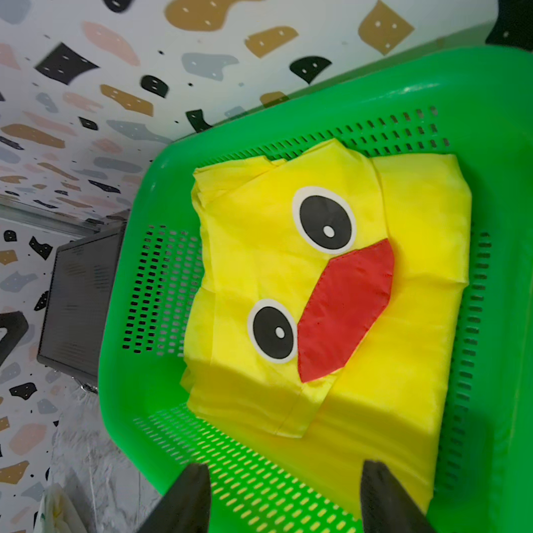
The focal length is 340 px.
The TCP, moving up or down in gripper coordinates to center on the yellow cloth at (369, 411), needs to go 8.5 cm down.
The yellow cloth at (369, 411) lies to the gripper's right.
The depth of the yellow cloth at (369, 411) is 22.9 cm.
